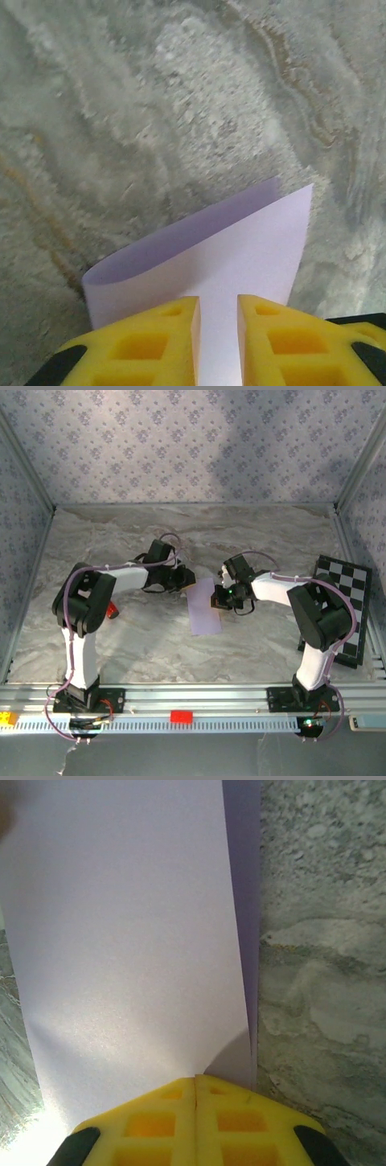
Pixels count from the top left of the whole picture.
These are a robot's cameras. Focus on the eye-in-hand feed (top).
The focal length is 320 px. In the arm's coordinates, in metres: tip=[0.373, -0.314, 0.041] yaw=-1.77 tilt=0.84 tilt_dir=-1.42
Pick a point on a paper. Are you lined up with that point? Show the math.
Paper: pixel (224, 250)
Spot straight below the gripper: (168, 286)
Offset right in the image: about 0.029 m
Offset up in the image: about 0.005 m
Image right, in the arm's axes = (cos(yaw), sin(yaw)) = (cos(-1.77), sin(-1.77)) = (-0.198, -0.980)
Image up, in the arm's axes = (-sin(yaw), cos(yaw)) = (0.980, -0.198)
Move = offset right * image right + offset up * image up = 0.029 * (-0.198, -0.980) + 0.005 * (0.980, -0.198) = (-0.001, -0.029) m
Target = tip + move = (0.373, -0.314) + (-0.001, -0.029) = (0.372, -0.343) m
Length of the move = sqrt((-0.001)^2 + (-0.029)^2) = 0.029 m
Lined up (within 0.02 m)? 0.029 >= 0.02, so no
